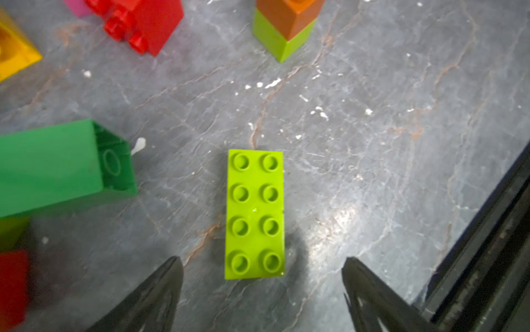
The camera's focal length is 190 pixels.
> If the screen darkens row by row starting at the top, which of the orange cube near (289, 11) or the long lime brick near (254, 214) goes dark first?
The orange cube
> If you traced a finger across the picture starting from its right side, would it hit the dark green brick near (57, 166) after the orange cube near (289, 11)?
Yes
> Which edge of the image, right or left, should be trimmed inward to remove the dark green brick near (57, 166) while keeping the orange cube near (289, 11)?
Left
